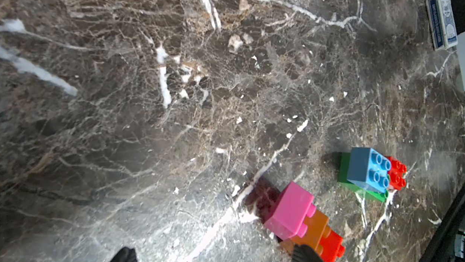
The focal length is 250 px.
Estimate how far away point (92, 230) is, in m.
0.140
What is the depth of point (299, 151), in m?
0.241
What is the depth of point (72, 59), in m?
0.141
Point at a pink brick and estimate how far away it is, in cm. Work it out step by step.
Position in the image: (293, 208)
Edge pixels: (279, 238), (306, 190)
Span in pixels = √((306 − 279)² + (238 − 190)²) = 55 px
Actual span ≈ 3.9 cm
Depth = focal length × actual span / span in pixels = 250 × 3.9 / 55 = 17.7 cm
